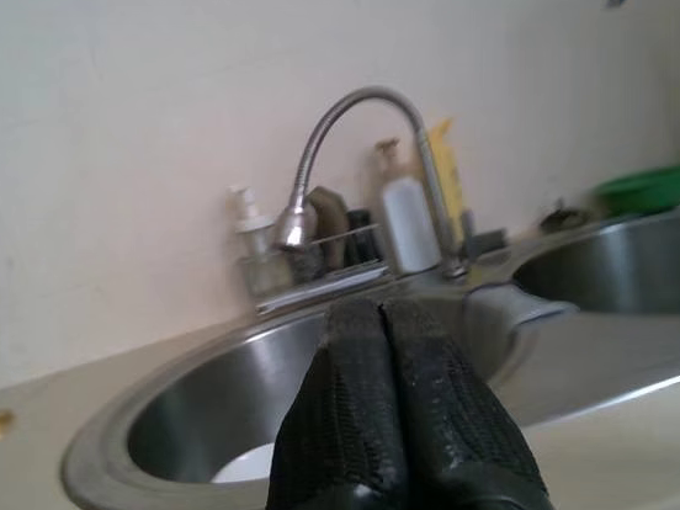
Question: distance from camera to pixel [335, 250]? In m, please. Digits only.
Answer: 0.683

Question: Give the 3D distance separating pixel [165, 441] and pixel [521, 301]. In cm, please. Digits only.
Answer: 37.2

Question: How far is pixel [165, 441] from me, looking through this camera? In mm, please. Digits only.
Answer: 493

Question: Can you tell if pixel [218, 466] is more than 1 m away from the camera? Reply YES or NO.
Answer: NO

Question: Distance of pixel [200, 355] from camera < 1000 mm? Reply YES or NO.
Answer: YES

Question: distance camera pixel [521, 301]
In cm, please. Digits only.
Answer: 47.0

